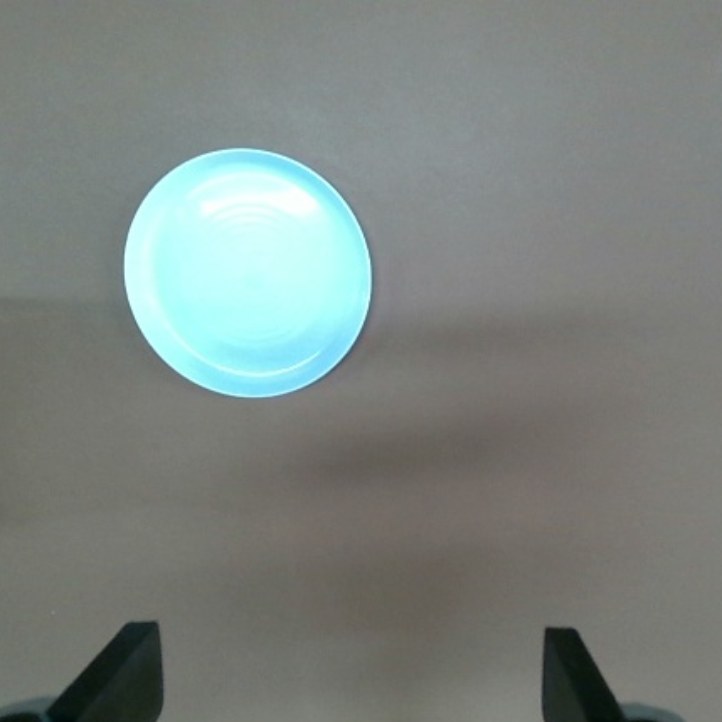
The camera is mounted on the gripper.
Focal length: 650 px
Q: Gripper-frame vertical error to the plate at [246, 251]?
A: up 13.9 cm
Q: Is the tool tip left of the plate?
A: no
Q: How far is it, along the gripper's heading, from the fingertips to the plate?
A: around 35.7 cm
